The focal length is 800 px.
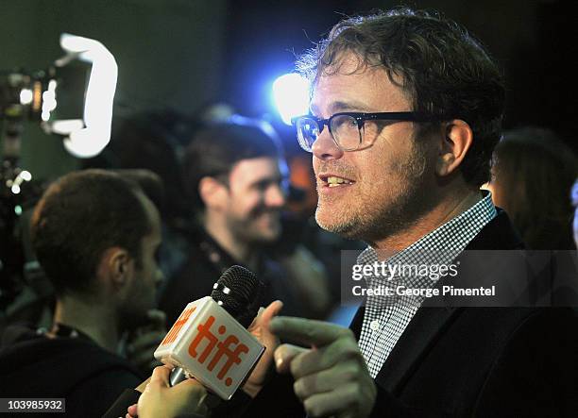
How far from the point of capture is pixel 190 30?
7117 mm

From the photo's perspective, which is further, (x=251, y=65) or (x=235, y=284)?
(x=251, y=65)

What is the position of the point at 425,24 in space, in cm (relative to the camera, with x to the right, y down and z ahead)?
(35, -47, 203)

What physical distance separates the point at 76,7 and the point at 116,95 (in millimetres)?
781

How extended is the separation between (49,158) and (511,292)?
13.3 ft

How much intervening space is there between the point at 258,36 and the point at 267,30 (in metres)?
0.11

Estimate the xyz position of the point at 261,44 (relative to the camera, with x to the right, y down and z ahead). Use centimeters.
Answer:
(-26, -152, 739)

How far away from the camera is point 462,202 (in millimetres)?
1956

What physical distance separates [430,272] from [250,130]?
2556 mm

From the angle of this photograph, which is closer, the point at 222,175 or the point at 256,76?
the point at 222,175

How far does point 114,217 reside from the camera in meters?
2.71

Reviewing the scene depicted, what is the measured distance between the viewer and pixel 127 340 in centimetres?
312

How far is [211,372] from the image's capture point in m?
1.34

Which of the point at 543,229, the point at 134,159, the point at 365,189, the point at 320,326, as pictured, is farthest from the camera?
the point at 134,159

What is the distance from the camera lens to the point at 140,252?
2758 mm

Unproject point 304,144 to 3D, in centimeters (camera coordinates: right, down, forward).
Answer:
(4, -18, 218)

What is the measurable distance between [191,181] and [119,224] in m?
1.66

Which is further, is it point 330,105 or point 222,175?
point 222,175

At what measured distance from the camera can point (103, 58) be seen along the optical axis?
10.9 feet

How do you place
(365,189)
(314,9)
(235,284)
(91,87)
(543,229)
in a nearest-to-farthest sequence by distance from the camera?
(235,284), (365,189), (543,229), (91,87), (314,9)

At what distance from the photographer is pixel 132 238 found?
8.98 feet

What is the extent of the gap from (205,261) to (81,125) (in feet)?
3.35

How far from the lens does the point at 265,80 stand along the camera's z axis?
7547 millimetres
